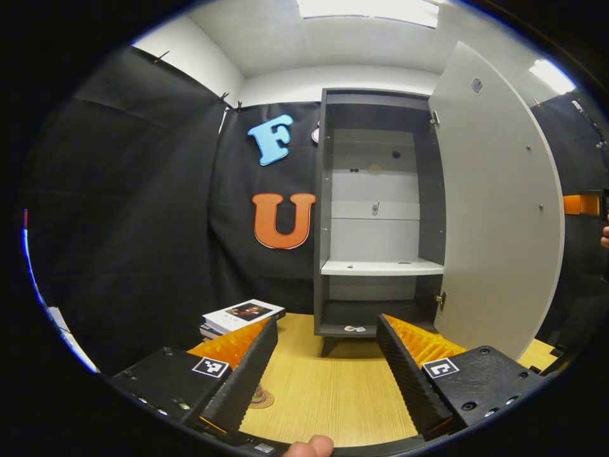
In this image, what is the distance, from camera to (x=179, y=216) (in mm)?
796

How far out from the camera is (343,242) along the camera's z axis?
726 mm

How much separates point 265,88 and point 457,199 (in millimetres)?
1454

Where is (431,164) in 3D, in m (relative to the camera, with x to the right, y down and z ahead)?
(0.397, -0.237, 0.528)

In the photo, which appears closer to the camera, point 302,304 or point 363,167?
point 363,167

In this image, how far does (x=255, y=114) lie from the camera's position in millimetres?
1050

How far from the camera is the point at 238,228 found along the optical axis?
3.112ft

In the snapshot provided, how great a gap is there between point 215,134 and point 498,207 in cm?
123.2

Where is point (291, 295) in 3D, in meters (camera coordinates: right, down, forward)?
(-0.066, 0.345, 0.881)

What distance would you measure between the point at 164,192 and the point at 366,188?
85.7cm

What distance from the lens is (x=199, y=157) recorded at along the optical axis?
876 mm

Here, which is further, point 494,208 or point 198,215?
point 198,215

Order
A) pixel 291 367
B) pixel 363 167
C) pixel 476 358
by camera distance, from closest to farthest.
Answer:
pixel 476 358 → pixel 291 367 → pixel 363 167

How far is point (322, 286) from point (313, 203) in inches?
20.51

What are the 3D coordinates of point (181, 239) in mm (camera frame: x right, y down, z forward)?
(-564, 54, 799)

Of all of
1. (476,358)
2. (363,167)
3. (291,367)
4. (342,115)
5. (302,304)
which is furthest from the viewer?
(302,304)

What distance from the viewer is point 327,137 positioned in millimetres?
559

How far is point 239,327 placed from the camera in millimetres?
487

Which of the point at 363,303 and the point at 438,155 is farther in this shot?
the point at 363,303

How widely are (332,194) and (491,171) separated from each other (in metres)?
0.56

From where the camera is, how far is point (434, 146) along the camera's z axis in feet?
1.59

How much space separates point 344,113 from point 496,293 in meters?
0.72

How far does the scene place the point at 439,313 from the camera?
1.309ft
